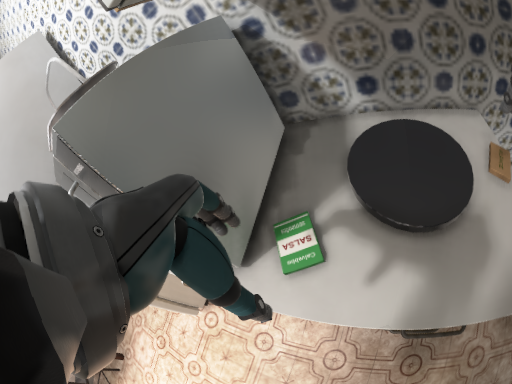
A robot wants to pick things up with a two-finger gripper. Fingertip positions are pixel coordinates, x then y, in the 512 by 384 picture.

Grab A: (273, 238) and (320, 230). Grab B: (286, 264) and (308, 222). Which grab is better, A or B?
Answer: A

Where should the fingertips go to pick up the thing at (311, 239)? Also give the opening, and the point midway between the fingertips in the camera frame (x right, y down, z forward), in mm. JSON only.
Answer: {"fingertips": [[274, 251], [322, 233]], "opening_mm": 90, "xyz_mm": [73, 89, 328]}

